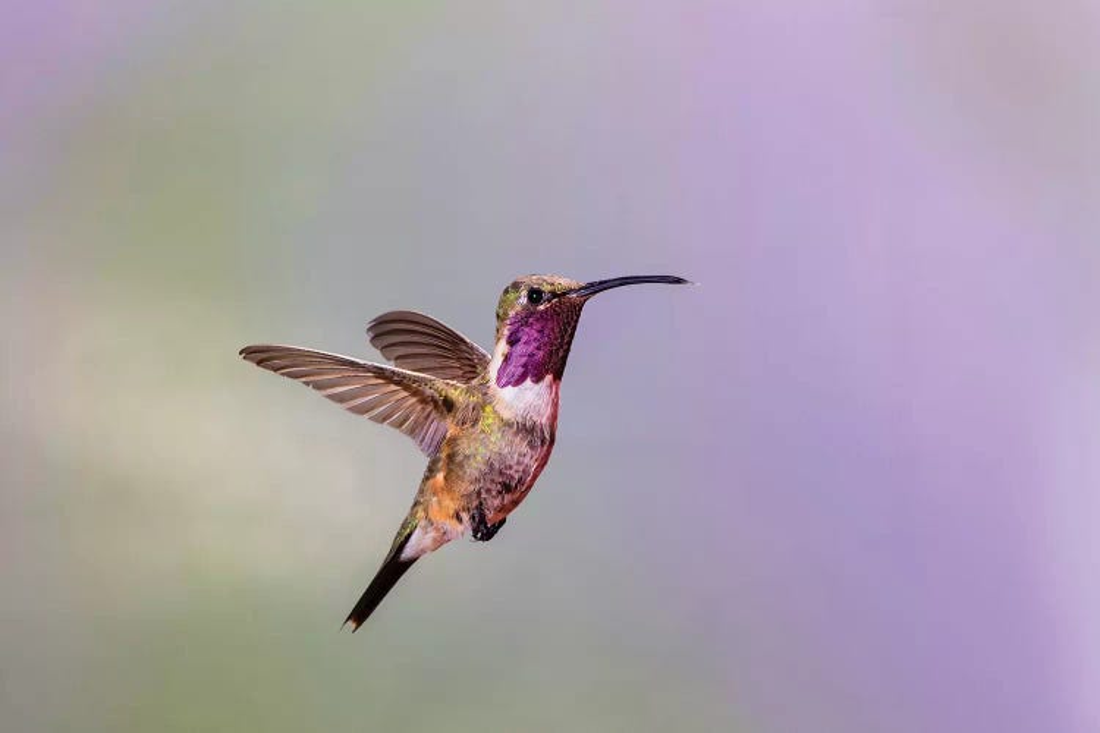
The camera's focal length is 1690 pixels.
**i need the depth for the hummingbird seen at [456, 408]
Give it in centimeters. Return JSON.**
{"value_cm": 29}

